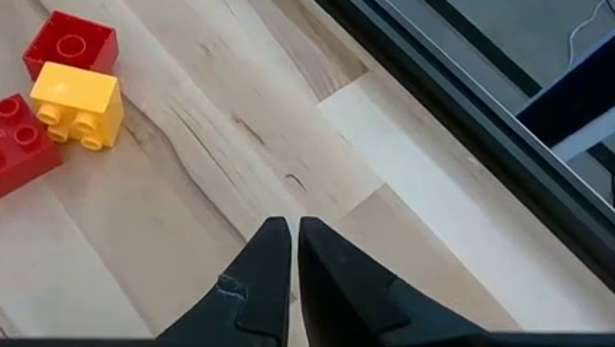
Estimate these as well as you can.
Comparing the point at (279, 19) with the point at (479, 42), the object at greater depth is the point at (479, 42).
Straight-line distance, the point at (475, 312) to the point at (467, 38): 1.462 m.
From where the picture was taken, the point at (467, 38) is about 1.536 m away.
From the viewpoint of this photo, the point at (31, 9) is 0.237 m away.
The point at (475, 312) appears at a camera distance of 0.226 m.
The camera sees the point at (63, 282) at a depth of 0.186 m.
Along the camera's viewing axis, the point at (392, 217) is 0.237 m out.
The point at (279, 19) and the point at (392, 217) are 0.130 m apart.
